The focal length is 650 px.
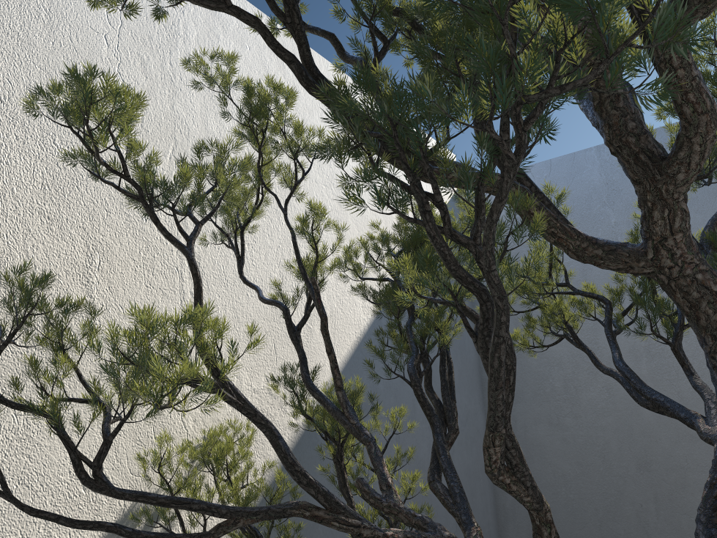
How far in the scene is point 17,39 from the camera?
2.05 metres

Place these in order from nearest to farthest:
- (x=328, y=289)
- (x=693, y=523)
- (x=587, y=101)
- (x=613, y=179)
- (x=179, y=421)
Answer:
(x=587, y=101)
(x=179, y=421)
(x=328, y=289)
(x=693, y=523)
(x=613, y=179)

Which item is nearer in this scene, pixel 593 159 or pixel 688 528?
pixel 688 528

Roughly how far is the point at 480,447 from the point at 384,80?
3.62 meters

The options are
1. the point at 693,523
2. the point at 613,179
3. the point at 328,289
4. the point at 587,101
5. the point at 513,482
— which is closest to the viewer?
the point at 513,482

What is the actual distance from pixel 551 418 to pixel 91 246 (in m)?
3.25

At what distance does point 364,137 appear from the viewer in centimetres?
119

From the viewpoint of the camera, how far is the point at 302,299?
3000mm

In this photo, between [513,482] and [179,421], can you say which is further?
[179,421]

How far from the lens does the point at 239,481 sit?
2034mm

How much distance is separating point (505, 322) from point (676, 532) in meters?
3.57

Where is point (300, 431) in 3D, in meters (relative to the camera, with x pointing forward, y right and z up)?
(2.79, -0.25, -0.71)

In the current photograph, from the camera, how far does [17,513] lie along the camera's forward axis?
1.71 meters

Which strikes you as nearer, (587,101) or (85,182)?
(587,101)

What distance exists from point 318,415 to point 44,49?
1.45m

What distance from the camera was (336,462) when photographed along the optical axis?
1952mm

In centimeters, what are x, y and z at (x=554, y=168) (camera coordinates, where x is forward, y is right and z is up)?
(457, 137, 69)

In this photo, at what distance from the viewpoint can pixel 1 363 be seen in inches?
69.9

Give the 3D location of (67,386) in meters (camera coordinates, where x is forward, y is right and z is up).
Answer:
(1.92, -0.87, -0.35)

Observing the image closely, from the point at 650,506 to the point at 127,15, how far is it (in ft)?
12.8

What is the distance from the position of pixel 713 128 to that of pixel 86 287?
1760mm

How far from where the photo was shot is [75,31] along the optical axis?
224cm

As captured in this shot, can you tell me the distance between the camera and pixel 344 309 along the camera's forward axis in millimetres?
3280
